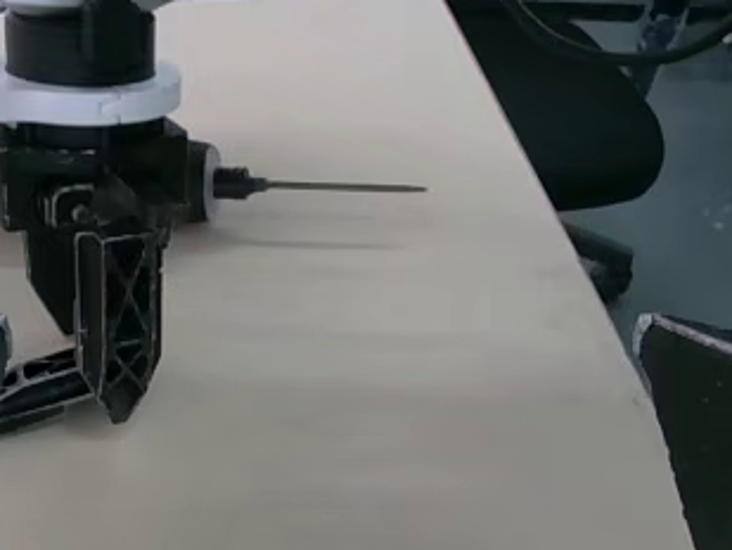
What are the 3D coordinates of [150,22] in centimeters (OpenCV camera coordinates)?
(-7.2, -8.4, 30.5)

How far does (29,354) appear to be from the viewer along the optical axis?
14.23 inches

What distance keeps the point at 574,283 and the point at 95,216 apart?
20.5 centimetres

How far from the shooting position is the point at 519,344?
377 mm

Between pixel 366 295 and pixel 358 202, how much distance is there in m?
0.066

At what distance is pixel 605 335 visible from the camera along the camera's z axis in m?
0.382

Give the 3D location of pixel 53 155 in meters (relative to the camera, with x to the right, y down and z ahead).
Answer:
(-0.105, -0.040, 0.304)

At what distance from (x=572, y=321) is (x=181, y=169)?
16.8cm

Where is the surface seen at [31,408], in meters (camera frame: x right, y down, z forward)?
(-0.122, 0.049, 0.329)

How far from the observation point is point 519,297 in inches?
15.70

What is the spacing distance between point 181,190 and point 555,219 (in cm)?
18.3

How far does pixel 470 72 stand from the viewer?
544 mm

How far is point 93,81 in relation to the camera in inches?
11.86

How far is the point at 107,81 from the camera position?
0.990ft

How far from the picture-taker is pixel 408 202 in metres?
0.447

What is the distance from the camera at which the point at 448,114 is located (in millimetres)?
508
